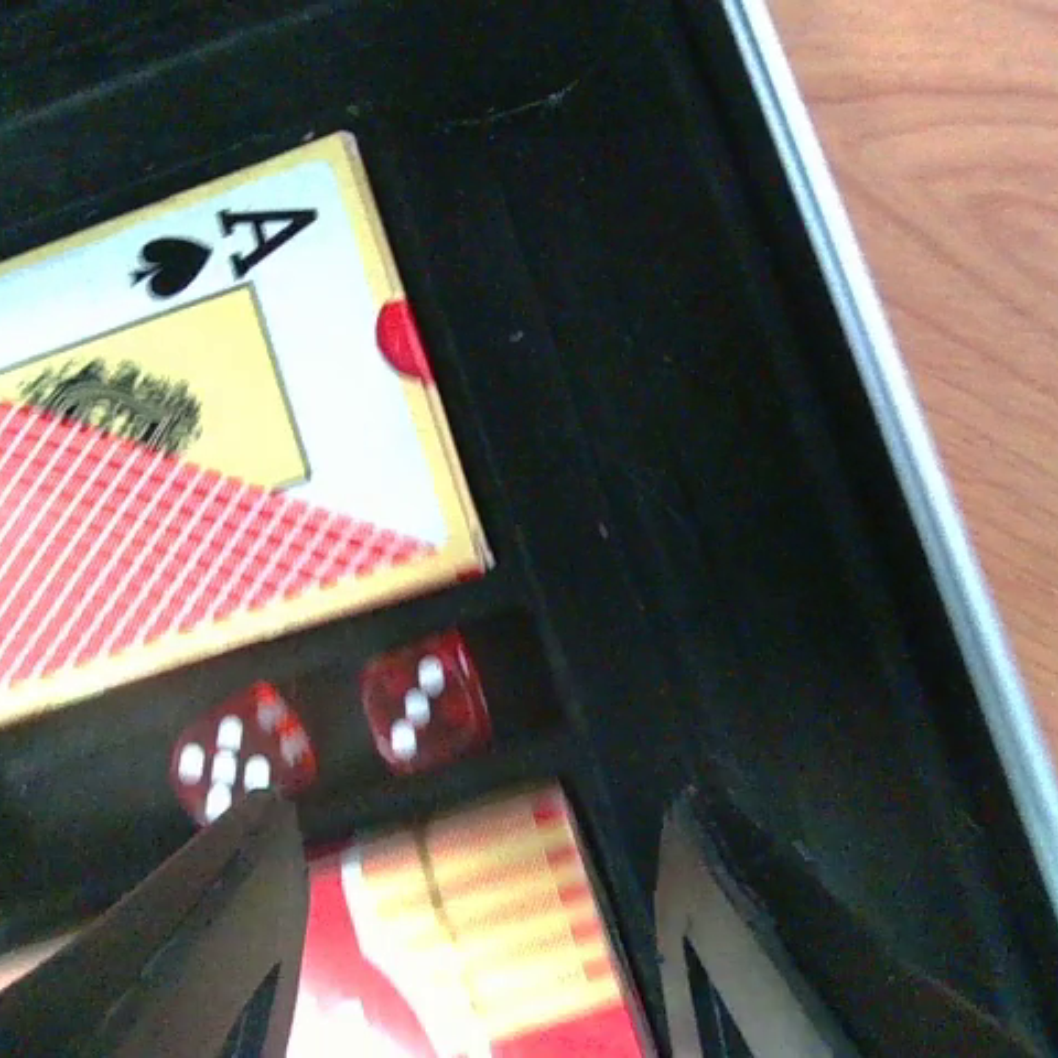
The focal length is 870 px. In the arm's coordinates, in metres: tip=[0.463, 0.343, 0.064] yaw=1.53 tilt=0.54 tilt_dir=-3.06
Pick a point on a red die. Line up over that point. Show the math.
Red die: pixel (422, 695)
Spot straight below the gripper: (492, 791)
Gap right in the picture ~ -0.011 m
Gap up in the picture ~ 0.012 m
Picture right, in the arm's axes = (cos(yaw), sin(yaw)) = (cos(1.53), sin(1.53)) = (0.041, 0.999)
Picture up, in the arm's axes = (-sin(yaw), cos(yaw)) = (-0.999, 0.041)
Move = gap right * picture right + gap up * picture up = -0.011 * (0.041, 0.999) + 0.012 * (-0.999, 0.041) = (-0.012, -0.010) m
New position = tip + move = (0.463, 0.343) + (-0.012, -0.010) = (0.451, 0.333) m
Length of the move = sqrt((-0.012)**2 + (-0.010)**2) = 0.016 m
Lined up before the move (within 0.02 m)? 0.016 < 0.02, so yes
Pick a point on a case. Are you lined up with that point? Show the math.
Case: pixel (730, 611)
Spot straight below the gripper: (492, 791)
Gap right in the picture ~ 0.034 m
Gap up in the picture ~ 0.024 m
Picture right, in the arm's axes = (cos(yaw), sin(yaw)) = (cos(1.53), sin(1.53)) = (0.041, 0.999)
Picture up, in the arm's axes = (-sin(yaw), cos(yaw)) = (-0.999, 0.041)
Move = gap right * picture right + gap up * picture up = 0.034 * (0.041, 0.999) + 0.024 * (-0.999, 0.041) = (-0.023, 0.035) m
New position = tip + move = (0.463, 0.343) + (-0.023, 0.035) = (0.440, 0.378) m
Length of the move = sqrt((-0.023)**2 + 0.035**2) = 0.042 m
Lined up (within 0.02 m)? 0.042 >= 0.02, so no
